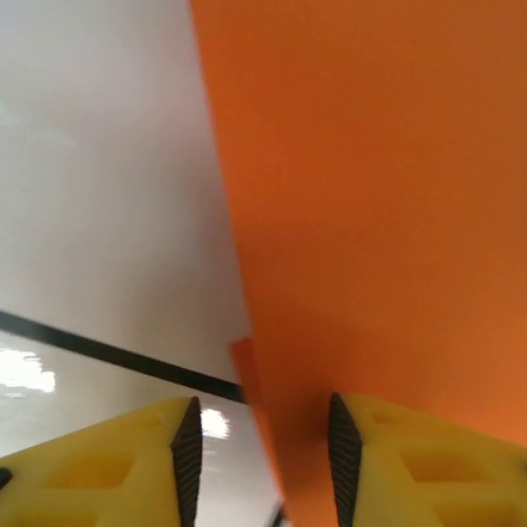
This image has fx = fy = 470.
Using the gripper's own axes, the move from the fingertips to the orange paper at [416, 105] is 3 centimetres to the right, 6 centimetres up and 3 centimetres forward.
